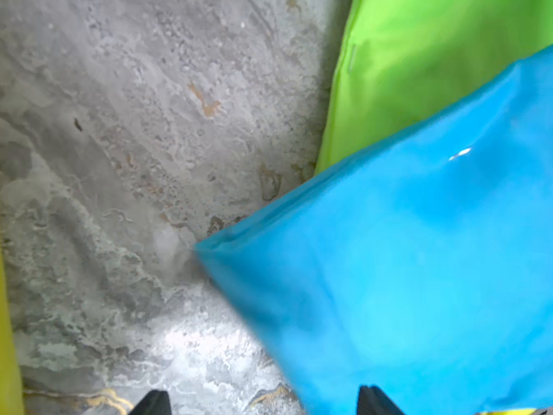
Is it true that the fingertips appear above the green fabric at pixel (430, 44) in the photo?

No.

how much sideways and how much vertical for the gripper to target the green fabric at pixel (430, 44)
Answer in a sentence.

Getting the TCP in line with the green fabric at pixel (430, 44) takes 82 millimeters to the right and 107 millimeters up.

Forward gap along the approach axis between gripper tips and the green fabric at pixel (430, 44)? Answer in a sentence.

The green fabric at pixel (430, 44) lies ahead of the gripper tips, along the gripper axis, by 101 millimeters.

